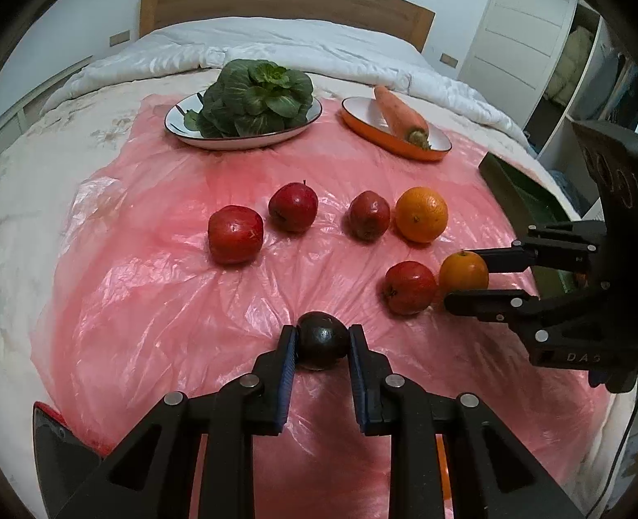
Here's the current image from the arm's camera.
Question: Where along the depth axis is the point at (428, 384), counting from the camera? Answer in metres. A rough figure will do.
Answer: 0.12

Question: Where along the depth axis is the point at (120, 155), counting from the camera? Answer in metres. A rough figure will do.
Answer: 0.19

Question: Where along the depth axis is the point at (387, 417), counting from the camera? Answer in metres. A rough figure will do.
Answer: 0.06

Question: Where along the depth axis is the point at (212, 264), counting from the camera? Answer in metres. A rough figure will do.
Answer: 0.14

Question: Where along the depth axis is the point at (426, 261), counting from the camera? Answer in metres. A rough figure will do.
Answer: 0.18

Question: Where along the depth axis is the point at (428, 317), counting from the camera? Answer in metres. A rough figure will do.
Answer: 0.15

